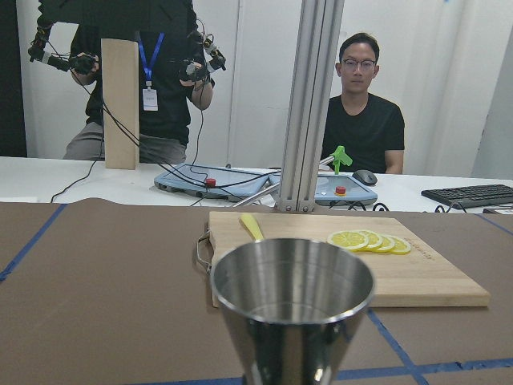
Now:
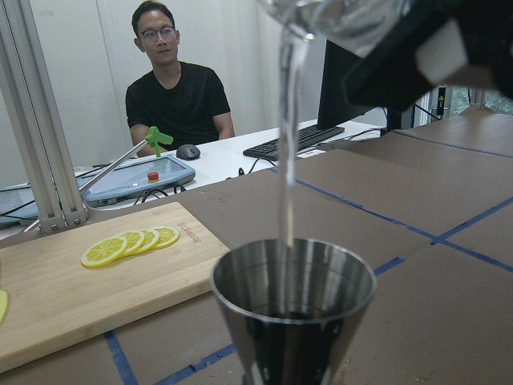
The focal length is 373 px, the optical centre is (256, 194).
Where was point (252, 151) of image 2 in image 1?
[432, 194]
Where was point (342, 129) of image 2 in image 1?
out of view
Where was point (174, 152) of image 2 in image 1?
[350, 174]
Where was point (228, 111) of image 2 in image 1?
[401, 148]
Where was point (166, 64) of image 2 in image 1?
[355, 93]
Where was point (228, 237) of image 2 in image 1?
[453, 265]
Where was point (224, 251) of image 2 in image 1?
[462, 275]
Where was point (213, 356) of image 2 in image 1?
[478, 363]
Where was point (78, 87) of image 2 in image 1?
[263, 97]
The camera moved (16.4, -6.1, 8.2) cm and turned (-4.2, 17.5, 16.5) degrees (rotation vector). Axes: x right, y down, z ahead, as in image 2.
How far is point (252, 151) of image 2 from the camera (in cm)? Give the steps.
Same point in image 1: (432, 194)
Lens distortion: small
Corrected for the turn = (432, 194) rotated by (4.2, -17.5, -16.5) degrees = (299, 137)
Shift in x = 299 - 252 = 47 px
Pixels from centre = 299 - 256 = 43 px
Depth = (focal length * move right - pixels from centre * move ahead) / shift = (373 * 16.4 - 43 * 8.2) / 47 = (6117.2 - 352.6) / 47 = 5764.6 / 47 = 122.7 cm
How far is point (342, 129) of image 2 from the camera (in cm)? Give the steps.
Same point in image 1: out of view, so can't triangulate
Depth ≈ 142.0 cm
